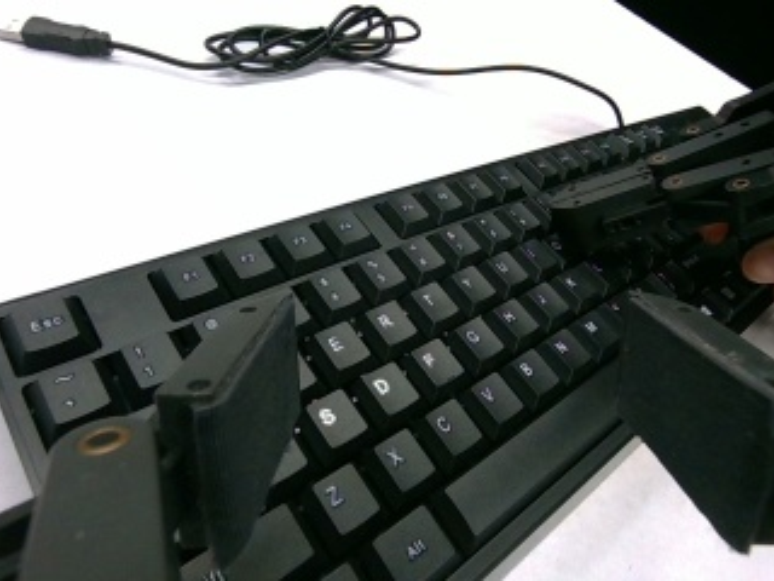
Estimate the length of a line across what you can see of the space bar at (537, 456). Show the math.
Physical span ≈ 1.6 cm
Endpoints: (520, 434), (555, 480)
Apparent span = √((555 - 520)² + (480 - 434)²) = 58 px
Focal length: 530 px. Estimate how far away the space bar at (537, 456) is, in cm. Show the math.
Depth = focal length · physical span / apparent span = 530 · 1.6 / 58 = 14.6 cm
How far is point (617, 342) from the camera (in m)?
0.195
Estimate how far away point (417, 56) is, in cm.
34.3
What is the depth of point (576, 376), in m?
0.180
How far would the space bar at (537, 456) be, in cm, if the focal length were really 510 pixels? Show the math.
Depth = focal length · physical span / apparent span = 510 · 1.6 / 58 = 14.1 cm
